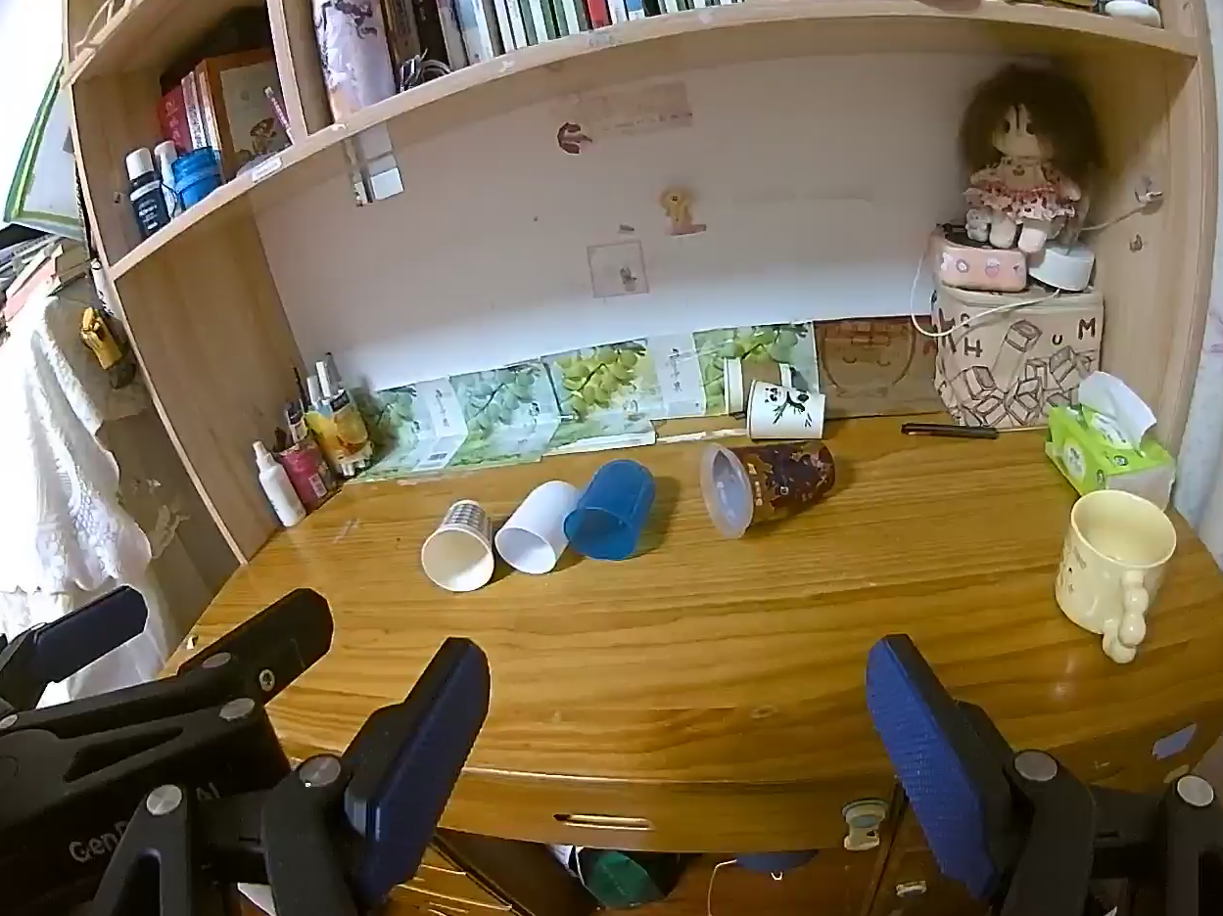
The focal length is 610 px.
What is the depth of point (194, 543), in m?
0.659
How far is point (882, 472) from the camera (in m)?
0.610
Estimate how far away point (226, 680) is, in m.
0.091
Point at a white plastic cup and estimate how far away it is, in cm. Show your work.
Position in the image: (535, 540)
Endpoints: (514, 568), (564, 483)
Apparent size = sqrt((564 - 514)^2 + (568 - 483)^2) = 99 px
Real size: about 9.8 cm
Distance from the camera = focal length * real size / apparent size = 610 * 9.8 / 99 = 60.4 cm
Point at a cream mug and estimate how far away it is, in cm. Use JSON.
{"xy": [1112, 564], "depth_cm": 33.6}
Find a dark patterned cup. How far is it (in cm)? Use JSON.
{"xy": [767, 486], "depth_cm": 53.0}
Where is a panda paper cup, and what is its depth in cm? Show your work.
Position in the image: (786, 410)
Endpoints: (746, 411), (825, 411)
Apparent size = 825 - 746 = 79 px
Real size: about 8.9 cm
Distance from the camera = focal length * real size / apparent size = 610 * 8.9 / 79 = 68.7 cm
